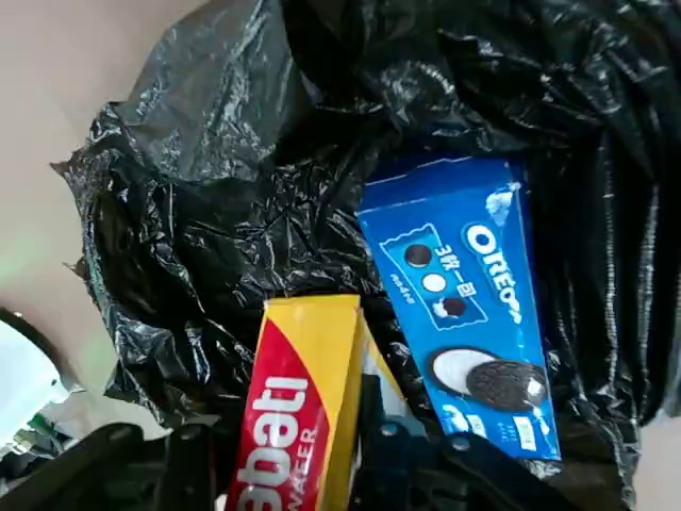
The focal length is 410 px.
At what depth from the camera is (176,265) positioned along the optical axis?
0.927 feet

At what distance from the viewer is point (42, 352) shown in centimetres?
44.6

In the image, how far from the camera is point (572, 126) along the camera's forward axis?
141 millimetres

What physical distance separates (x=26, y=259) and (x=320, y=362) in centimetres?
36.4

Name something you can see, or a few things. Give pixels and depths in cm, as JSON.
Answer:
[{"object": "blue snack", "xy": [469, 299], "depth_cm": 17.3}, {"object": "yellow snack", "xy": [292, 415], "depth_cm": 11.0}]

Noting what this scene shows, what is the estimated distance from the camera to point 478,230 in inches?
6.00

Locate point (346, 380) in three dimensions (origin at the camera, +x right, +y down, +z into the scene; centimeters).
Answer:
(0.1, 3.4, 11.6)

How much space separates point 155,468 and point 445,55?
143mm

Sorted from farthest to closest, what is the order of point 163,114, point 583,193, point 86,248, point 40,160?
point 40,160
point 86,248
point 163,114
point 583,193

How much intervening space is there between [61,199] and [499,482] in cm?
32.7

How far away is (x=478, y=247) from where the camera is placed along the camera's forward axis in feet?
0.514

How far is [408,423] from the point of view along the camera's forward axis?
0.648 feet

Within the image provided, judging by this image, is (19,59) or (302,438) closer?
(302,438)

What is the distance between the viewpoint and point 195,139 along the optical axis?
0.537ft

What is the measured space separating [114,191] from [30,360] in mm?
317

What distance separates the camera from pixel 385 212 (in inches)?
6.28

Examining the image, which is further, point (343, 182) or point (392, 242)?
point (343, 182)

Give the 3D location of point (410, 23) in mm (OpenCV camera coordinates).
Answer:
(20, -69, 118)
